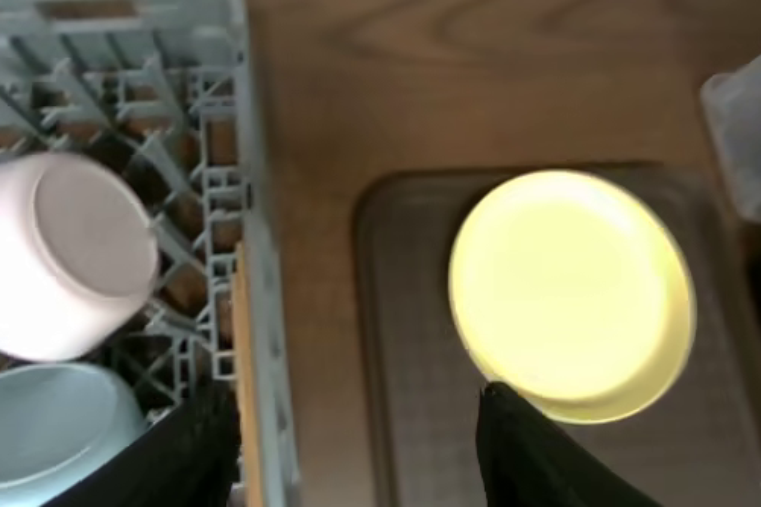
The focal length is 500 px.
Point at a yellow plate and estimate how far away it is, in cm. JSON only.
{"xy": [571, 299], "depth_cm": 37.5}
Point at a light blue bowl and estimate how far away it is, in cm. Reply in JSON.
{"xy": [2, 448], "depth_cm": 22.0}
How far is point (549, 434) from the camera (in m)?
0.071
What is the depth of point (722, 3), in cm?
47.6
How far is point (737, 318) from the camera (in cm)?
38.2
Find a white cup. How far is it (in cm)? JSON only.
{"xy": [41, 248], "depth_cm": 23.1}
